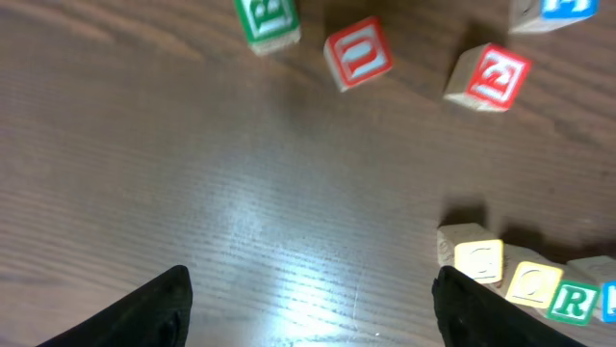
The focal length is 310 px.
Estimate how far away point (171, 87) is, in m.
0.208
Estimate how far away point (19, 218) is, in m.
0.226
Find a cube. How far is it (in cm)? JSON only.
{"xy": [356, 51], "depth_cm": 17.5}
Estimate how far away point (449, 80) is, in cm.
20.7
